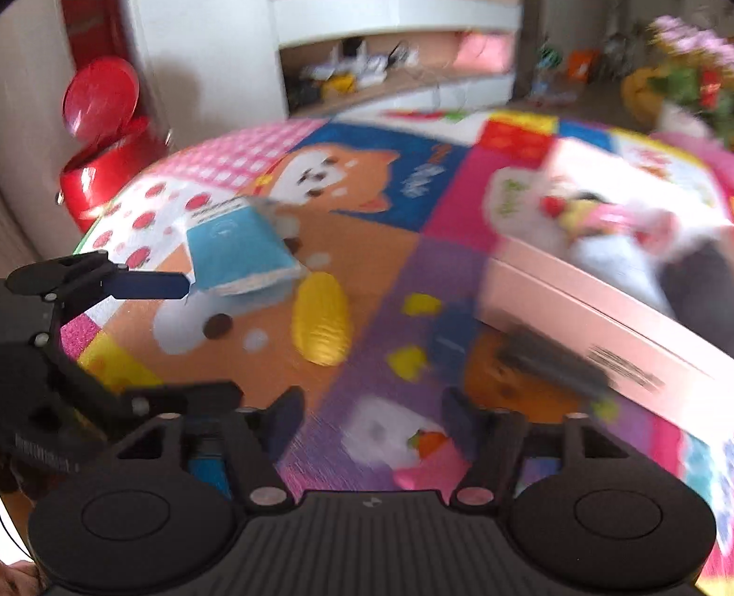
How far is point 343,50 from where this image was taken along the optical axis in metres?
1.39

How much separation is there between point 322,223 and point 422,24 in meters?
1.56

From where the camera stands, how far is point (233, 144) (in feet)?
1.36

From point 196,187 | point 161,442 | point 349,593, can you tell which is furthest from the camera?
point 196,187

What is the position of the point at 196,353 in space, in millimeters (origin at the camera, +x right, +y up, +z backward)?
(-113, -36, -211)

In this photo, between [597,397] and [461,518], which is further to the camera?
[597,397]

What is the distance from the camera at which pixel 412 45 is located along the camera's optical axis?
5.265 ft

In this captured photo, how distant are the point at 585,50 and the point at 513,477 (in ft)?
16.05

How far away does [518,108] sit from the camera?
188.9 cm

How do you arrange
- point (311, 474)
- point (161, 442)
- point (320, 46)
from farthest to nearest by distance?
1. point (320, 46)
2. point (311, 474)
3. point (161, 442)

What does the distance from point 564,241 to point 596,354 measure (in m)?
0.12

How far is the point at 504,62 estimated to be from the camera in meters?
1.72

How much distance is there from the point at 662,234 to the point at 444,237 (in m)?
0.21

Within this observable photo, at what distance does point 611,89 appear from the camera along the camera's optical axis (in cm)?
272.1

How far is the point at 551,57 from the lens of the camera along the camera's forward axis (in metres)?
1.94

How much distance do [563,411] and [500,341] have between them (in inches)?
2.32

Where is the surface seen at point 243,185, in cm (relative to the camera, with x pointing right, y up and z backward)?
(-13.2, 12.1, -34.8)

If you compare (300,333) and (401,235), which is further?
(401,235)

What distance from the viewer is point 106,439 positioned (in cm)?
8.9

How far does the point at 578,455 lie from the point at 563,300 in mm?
115

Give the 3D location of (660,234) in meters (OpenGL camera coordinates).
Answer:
(0.268, 0.062, -0.233)

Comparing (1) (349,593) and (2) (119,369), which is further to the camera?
(2) (119,369)

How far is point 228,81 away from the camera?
916 millimetres
